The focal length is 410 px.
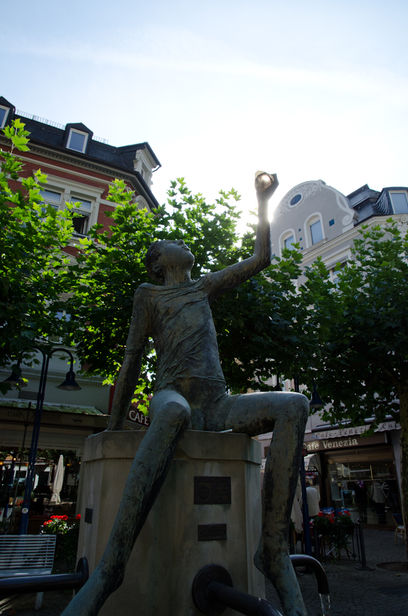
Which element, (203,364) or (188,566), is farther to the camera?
(203,364)

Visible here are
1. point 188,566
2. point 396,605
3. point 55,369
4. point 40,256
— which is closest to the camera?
point 188,566

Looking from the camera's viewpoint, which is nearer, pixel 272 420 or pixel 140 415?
pixel 272 420

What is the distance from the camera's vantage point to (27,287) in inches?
314

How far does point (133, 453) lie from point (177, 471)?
0.24m

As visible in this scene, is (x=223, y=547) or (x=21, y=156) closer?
(x=223, y=547)

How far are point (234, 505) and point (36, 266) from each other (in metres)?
7.25

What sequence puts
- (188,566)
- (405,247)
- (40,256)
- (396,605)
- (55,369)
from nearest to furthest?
1. (188,566)
2. (396,605)
3. (40,256)
4. (405,247)
5. (55,369)

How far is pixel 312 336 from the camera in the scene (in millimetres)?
7711

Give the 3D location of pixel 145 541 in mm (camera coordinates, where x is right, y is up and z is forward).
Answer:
(-272, -1079, 1915)

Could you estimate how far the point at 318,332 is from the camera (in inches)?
313

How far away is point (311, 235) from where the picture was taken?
932 inches

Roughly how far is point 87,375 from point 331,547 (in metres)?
7.63

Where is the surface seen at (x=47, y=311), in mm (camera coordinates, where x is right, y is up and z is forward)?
(-3217, -68, 8523)

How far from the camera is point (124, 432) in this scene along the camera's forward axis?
6.99 feet

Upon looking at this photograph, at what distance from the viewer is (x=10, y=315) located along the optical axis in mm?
6941

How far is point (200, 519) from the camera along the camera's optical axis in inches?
78.4

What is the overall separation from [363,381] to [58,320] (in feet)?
26.1

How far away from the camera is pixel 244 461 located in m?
2.19

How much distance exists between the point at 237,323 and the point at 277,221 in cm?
2006

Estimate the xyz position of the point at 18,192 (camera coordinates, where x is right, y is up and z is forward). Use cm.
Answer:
(-348, 217, 775)

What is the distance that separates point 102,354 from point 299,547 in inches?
303

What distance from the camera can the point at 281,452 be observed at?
188 cm
